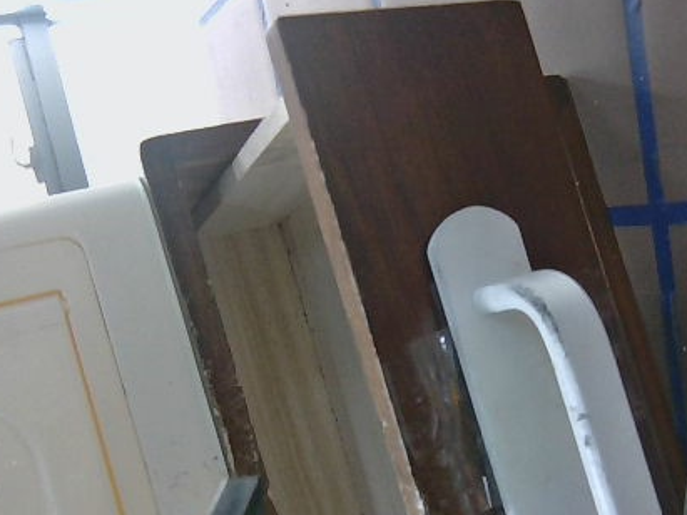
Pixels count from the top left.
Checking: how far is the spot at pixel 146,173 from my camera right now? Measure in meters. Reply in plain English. As far as I can tell, the spot at pixel 146,173 is 0.305 metres from the camera.
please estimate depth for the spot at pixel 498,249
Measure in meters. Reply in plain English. From where the picture was taken, the spot at pixel 498,249 is about 0.203 metres away.
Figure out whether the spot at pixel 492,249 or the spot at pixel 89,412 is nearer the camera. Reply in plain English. Of the two, the spot at pixel 89,412 and the spot at pixel 492,249, the one nearest the camera is the spot at pixel 492,249.
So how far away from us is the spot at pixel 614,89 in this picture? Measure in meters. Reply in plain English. The spot at pixel 614,89 sits 0.350 metres from the camera.
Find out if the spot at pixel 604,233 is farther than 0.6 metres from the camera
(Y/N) N.
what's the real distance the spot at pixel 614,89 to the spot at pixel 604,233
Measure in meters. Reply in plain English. The distance of the spot at pixel 614,89 from the spot at pixel 604,233 is about 0.067 metres.
